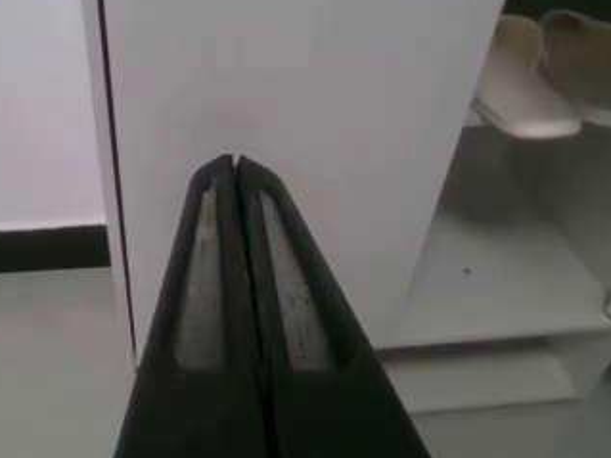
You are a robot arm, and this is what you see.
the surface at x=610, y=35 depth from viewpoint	68.1 centimeters
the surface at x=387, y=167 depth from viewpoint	52.6 centimeters
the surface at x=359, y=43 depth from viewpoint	44.0 centimeters
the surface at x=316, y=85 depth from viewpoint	45.3 centimeters
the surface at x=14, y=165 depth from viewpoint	77.8 centimeters
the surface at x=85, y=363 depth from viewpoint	80.0 centimeters
